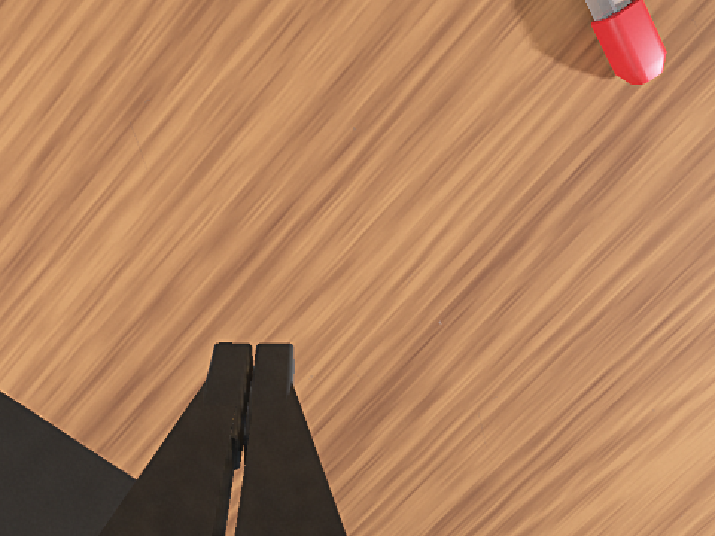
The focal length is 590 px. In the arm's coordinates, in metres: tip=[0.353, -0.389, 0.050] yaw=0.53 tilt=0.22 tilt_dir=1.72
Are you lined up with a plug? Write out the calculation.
Plug: at (629, 39)
Going straight down, the gripper lands at: (256, 276)
Gap right in the picture ~ 0.126 m
Gap up in the picture ~ 0.084 m
Picture right, in the arm's axes = (cos(yaw), sin(yaw)) = (cos(0.53), sin(0.53)) = (0.863, 0.506)
Picture up, in the arm's axes = (-sin(yaw), cos(yaw)) = (-0.506, 0.863)
Move = gap right * picture right + gap up * picture up = 0.126 * (0.863, 0.506) + 0.084 * (-0.506, 0.863) = (0.066, 0.136) m
Target = tip + move = (0.353, -0.389) + (0.066, 0.136) = (0.419, -0.253) m
Length of the move = sqrt(0.066**2 + 0.136**2) = 0.151 m
Lined up (within 0.02 m)? 0.151 >= 0.02, so no
